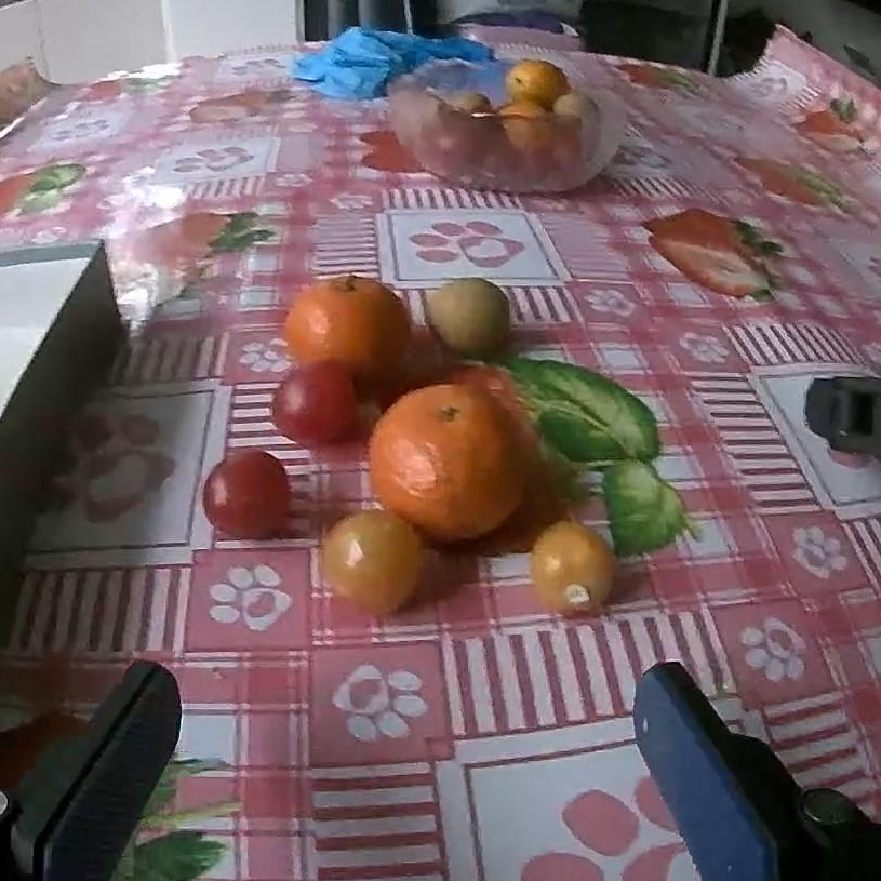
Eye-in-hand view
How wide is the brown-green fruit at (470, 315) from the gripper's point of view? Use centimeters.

roughly 2.7 centimeters

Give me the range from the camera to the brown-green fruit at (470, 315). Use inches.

roughly 8.1 inches

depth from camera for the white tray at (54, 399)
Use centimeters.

roughly 17.9 centimeters

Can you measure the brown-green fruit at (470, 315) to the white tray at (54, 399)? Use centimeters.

roughly 13.2 centimeters

